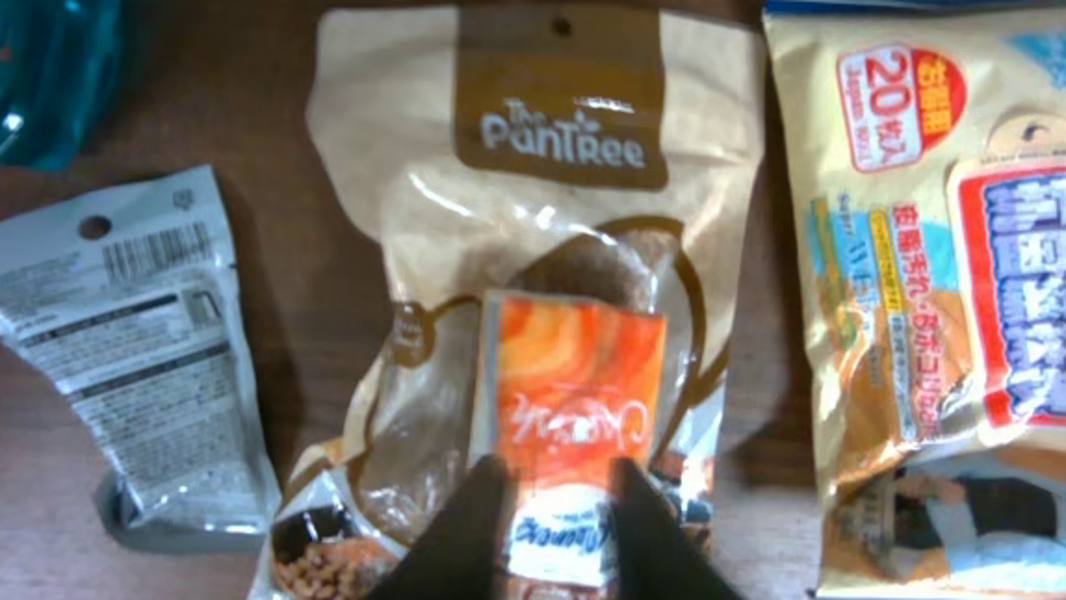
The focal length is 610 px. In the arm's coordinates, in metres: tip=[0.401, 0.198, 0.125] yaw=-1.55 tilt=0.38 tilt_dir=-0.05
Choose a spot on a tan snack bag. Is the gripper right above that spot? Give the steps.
Tan snack bag: pixel (970, 129)
Spot straight below the gripper: (547, 384)
Gap right in the image ≈ 0.133 m
Gap up in the image ≈ 0.074 m
Image right, in the arm's axes = (cos(yaw), sin(yaw)) = (cos(-1.55), sin(-1.55)) = (0.021, -1.000)
Image up, in the arm's axes = (-sin(yaw), cos(yaw)) = (1.000, 0.021)
Move = gap right · image right + gap up · image up = 0.133 · (0.021, -1.000) + 0.074 · (1.000, 0.021) = (0.077, -0.131) m
Target = tip + move = (0.401, 0.198) + (0.077, -0.131) = (0.478, 0.067) m
Length of the move = √(0.077² + (-0.131)²) = 0.152 m
Lined up (within 0.02 m)? 0.152 ≥ 0.02, so no
